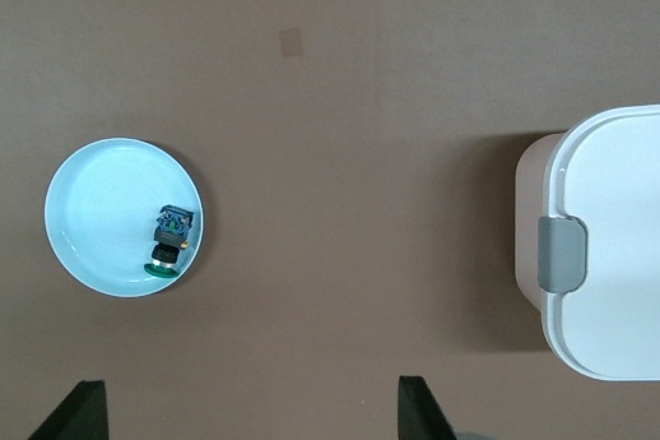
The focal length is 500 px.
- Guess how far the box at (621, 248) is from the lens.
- 0.406 m.
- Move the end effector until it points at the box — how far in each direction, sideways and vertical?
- 0.287 m right, then 0.002 m up.
